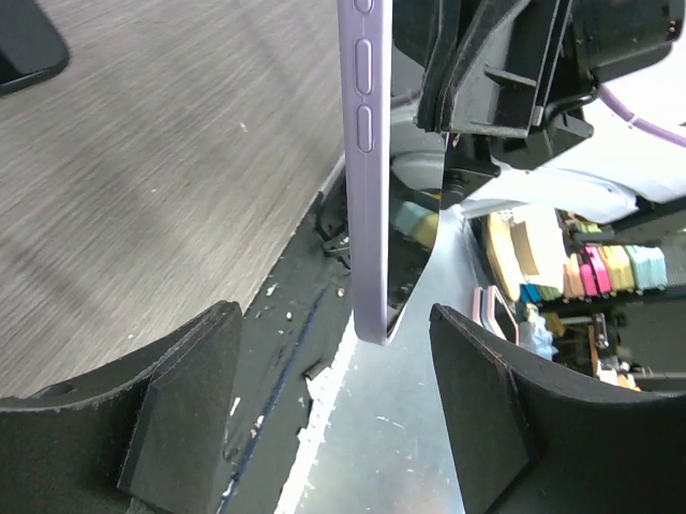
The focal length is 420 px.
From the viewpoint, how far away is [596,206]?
1.441 ft

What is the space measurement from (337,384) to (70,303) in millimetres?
241

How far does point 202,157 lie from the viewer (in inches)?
12.11

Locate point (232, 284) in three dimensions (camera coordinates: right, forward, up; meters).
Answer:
(-0.082, 0.310, -0.018)

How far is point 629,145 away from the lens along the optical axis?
35.2 cm

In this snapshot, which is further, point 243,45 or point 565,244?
point 565,244

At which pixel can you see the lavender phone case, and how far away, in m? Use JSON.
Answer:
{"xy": [367, 193], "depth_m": 0.108}

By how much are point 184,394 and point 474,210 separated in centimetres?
75.5

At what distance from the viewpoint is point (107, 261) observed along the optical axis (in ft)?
0.78

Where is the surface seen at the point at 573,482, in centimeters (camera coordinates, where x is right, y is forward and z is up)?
(3.5, 6.3, -3.4)

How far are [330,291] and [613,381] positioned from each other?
9.863 ft

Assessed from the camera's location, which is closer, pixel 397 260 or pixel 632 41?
pixel 397 260

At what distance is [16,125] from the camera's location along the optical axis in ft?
0.69

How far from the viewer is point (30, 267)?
0.673ft

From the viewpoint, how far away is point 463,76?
0.14 meters

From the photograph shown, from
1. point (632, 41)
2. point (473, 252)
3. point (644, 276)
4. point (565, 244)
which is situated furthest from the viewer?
point (644, 276)

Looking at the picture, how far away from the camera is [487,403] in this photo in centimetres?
9.3

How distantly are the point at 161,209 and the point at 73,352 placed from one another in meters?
0.10
